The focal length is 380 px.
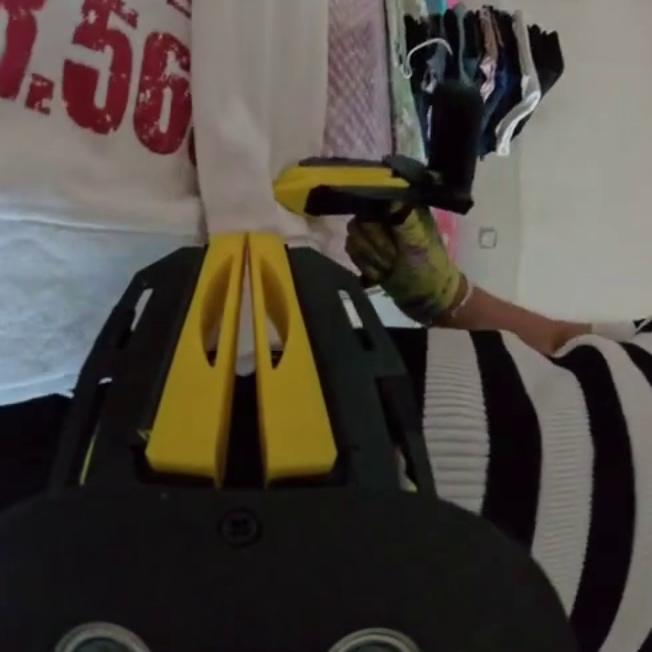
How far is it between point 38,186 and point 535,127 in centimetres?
201.3

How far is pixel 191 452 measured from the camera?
0.066m

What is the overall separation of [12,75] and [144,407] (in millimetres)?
97

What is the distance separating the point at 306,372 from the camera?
0.082m

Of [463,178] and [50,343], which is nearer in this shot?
[50,343]

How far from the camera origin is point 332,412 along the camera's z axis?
0.253 ft

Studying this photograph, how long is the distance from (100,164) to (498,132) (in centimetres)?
94.9

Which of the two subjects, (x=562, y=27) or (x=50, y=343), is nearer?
(x=50, y=343)

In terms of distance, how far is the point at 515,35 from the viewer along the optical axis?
608 mm

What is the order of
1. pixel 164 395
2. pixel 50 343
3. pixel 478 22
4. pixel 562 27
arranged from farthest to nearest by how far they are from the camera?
pixel 562 27, pixel 478 22, pixel 50 343, pixel 164 395

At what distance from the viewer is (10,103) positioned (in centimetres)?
6.6

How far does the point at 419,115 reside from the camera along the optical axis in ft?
2.485

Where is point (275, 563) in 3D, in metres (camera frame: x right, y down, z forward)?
(-0.006, 0.035, 0.050)

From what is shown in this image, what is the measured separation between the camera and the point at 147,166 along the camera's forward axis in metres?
0.124

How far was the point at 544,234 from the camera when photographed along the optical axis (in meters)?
1.590

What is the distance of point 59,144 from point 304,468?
112 millimetres

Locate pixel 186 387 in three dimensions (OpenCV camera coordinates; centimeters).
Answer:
(-2.8, 1.4, 7.5)

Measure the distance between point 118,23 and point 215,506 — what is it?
15.1 centimetres

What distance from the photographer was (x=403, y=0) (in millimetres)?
641

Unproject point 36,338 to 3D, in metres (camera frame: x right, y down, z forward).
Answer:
(-0.089, 0.008, 0.095)

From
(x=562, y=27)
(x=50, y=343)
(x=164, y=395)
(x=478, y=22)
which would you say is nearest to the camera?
(x=164, y=395)

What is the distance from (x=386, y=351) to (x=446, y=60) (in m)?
0.828

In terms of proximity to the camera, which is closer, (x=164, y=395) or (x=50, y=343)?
(x=164, y=395)
